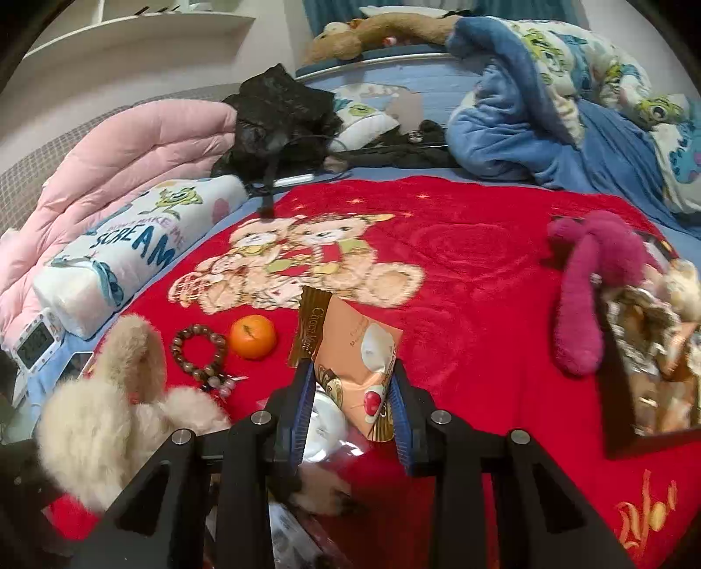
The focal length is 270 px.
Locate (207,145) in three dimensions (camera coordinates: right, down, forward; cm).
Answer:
(-54.3, -58.1, 81.1)

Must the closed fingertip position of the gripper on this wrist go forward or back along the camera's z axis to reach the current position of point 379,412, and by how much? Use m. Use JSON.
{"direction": "back", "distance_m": 0.031}

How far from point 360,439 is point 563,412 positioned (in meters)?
0.140

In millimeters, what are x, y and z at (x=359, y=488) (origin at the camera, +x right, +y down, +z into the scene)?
(6, 107, 124)

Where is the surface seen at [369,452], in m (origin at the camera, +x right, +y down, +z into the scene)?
(0.013, 0.093, 0.142)

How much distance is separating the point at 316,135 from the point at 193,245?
576mm

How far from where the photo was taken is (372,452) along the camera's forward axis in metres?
0.141

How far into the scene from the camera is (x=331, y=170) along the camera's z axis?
84.3 cm

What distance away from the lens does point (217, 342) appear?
22.9 cm

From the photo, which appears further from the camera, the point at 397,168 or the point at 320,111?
the point at 320,111

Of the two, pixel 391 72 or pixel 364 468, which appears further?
pixel 391 72

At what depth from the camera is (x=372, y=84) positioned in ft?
3.126

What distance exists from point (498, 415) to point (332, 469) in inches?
4.33

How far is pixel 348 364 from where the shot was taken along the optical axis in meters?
0.096

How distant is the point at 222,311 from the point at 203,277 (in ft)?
0.381

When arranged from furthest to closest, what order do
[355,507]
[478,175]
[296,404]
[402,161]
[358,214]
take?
1. [402,161]
2. [478,175]
3. [358,214]
4. [355,507]
5. [296,404]

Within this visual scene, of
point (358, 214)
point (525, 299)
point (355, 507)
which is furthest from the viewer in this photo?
point (358, 214)

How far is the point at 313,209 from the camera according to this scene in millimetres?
512

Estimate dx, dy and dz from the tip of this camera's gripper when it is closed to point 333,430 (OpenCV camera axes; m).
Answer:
(-0.011, 0.048, 0.027)

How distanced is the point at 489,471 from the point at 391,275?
0.246 meters

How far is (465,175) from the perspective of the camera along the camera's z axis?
2.176 feet

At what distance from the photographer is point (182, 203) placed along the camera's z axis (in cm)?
50.9

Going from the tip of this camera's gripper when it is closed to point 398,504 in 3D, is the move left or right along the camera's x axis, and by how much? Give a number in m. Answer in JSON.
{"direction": "right", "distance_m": 0.026}

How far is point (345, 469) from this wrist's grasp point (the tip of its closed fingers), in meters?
0.065

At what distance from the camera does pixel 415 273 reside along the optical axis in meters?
0.293

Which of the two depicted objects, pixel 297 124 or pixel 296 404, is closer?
pixel 296 404

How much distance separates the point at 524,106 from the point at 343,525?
851mm
